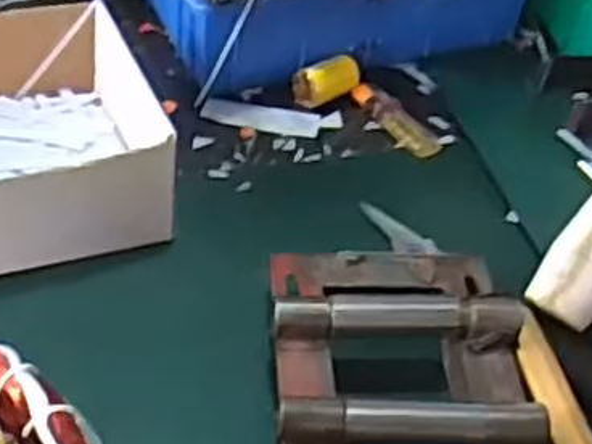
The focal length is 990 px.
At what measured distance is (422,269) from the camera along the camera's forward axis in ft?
1.97

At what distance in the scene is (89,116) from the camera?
0.72 meters

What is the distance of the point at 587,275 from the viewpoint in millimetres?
594

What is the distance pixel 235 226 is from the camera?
0.66 meters

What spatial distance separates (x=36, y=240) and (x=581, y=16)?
0.49 metres

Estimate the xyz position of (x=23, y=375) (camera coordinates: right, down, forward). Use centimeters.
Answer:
(-9.4, 5.3, 33.3)

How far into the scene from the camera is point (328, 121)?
76.5 cm

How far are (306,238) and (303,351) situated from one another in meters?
0.13

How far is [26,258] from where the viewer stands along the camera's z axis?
1.943 feet

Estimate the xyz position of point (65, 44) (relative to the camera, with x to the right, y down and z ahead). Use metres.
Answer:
(-0.167, -0.128, 0.717)

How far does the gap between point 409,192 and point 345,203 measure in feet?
0.17

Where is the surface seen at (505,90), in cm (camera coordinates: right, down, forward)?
(16.3, -10.1, 79.9)

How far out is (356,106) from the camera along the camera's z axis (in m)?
0.78

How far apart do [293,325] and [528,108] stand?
0.34 metres

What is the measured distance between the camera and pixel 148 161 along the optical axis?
588 millimetres

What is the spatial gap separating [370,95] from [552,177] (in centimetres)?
15.0

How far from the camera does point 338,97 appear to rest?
78.4cm

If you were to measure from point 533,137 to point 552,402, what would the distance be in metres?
0.28
